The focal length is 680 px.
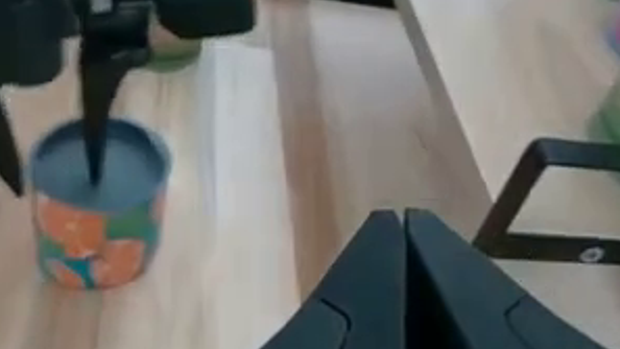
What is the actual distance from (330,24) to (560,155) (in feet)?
1.306

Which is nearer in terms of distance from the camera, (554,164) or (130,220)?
(554,164)

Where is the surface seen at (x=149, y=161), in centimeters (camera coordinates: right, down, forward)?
(-7.6, -0.6, 32.2)

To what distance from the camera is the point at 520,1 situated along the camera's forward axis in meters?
0.333

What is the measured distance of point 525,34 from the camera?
31.0 centimetres

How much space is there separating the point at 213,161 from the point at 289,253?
0.262 ft

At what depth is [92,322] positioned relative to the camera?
0.322 meters

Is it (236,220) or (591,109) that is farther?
(236,220)

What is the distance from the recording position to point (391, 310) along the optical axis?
71mm

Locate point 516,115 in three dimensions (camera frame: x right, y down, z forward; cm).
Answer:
(8.0, -2.3, 26.0)

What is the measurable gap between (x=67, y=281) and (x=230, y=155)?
13.1cm

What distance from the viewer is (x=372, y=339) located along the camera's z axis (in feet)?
0.214

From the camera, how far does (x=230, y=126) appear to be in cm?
44.2

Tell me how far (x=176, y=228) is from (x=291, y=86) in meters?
0.160

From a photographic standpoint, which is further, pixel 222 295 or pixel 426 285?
pixel 222 295

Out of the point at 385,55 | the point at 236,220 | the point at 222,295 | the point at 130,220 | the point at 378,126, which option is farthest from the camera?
the point at 385,55

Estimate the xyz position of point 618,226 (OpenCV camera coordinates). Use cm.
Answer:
(10.3, 1.7, 22.3)

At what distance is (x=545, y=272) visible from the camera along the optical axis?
0.413m

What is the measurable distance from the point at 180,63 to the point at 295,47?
0.099 metres

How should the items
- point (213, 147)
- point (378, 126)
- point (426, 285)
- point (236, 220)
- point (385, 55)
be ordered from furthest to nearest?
1. point (385, 55)
2. point (378, 126)
3. point (213, 147)
4. point (236, 220)
5. point (426, 285)

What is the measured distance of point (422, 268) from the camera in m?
0.082

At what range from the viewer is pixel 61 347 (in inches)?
12.21

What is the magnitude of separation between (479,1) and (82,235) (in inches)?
8.49
